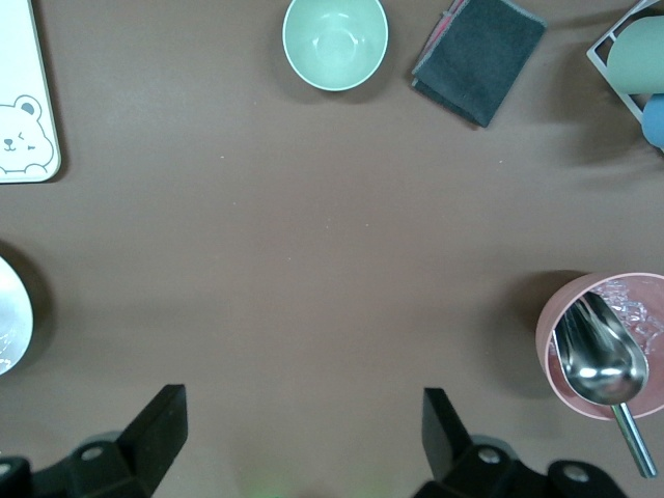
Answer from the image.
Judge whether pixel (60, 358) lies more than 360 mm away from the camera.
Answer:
yep
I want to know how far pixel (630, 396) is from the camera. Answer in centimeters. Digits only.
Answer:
48.2
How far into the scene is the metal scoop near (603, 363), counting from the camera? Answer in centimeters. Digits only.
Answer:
49.8
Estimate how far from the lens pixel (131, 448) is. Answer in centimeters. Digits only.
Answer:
11.2
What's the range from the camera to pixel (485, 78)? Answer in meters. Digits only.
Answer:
0.498
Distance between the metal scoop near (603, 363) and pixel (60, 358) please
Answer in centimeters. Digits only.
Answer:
75.5
